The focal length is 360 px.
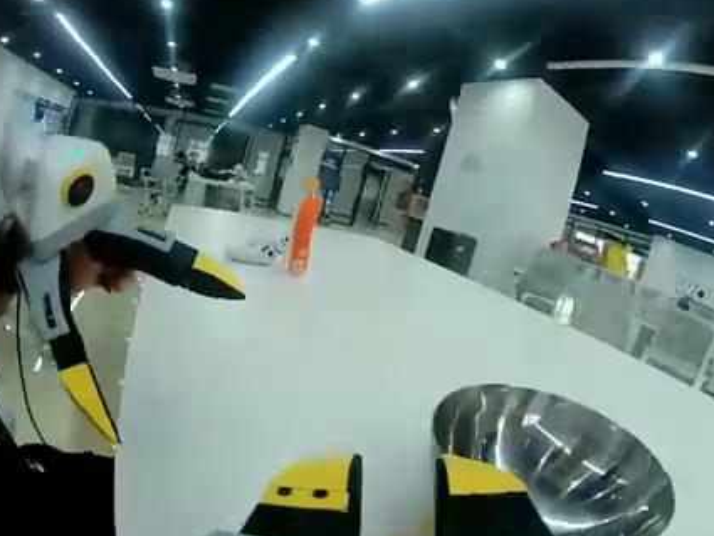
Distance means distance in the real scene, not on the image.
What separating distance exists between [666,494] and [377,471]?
0.778 feet

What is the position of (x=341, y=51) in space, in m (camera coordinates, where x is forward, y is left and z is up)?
(3.777, 0.251, 2.658)

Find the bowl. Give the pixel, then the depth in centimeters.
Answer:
(556, 459), 22.6 centimeters

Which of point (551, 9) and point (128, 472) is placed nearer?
point (128, 472)

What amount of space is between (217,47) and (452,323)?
17.538 ft

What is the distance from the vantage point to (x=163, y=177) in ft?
17.910

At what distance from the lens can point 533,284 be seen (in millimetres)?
2317

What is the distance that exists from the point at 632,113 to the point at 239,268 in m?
4.004

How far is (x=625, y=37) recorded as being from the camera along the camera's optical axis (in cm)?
171.1

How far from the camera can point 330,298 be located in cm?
73.4

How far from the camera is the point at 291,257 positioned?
83.0 cm

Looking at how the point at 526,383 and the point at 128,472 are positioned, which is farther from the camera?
the point at 526,383

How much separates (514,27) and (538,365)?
3.017 metres

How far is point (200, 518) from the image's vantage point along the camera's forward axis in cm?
17.3

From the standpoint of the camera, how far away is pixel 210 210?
154.2cm

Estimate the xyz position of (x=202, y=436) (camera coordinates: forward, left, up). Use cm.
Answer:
(25.4, 13.4, -13.8)

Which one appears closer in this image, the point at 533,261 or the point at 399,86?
the point at 533,261

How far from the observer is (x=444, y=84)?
3.893m
